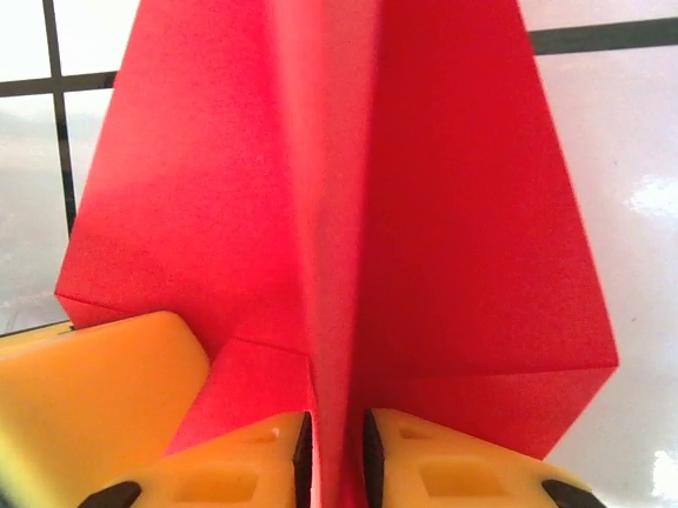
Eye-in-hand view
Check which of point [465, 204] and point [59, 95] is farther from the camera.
point [59, 95]
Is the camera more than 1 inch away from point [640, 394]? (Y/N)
Y
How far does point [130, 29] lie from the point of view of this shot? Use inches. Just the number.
4.2
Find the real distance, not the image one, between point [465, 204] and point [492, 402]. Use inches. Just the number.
1.5
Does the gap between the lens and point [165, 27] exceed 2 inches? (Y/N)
Y
